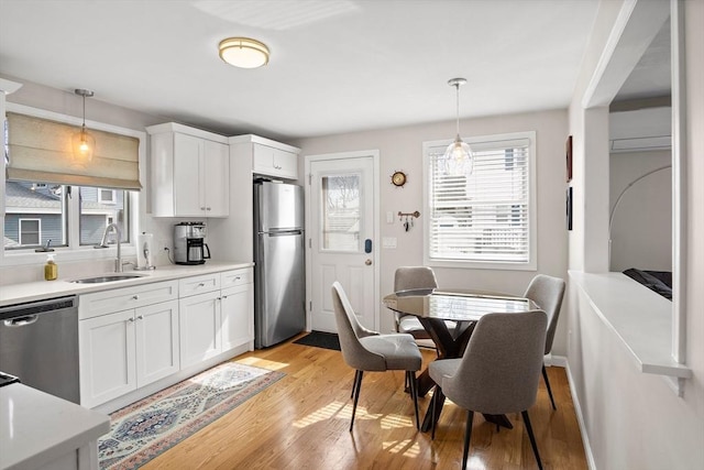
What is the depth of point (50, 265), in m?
2.953
